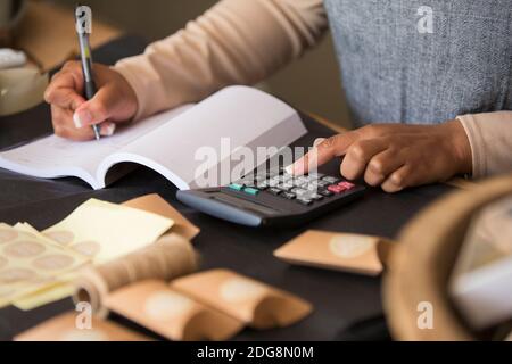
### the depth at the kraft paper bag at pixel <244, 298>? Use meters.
About 0.832 m.

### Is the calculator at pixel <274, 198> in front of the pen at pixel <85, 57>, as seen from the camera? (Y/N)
Y

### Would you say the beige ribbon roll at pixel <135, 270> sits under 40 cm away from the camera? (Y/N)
N

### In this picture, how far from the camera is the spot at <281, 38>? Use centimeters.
137.6 cm.

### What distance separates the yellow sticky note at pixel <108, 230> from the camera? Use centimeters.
The yellow sticky note at pixel <108, 230> sits about 96.9 cm away.

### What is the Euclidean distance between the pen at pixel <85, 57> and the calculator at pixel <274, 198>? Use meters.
It comes to 0.283 m.

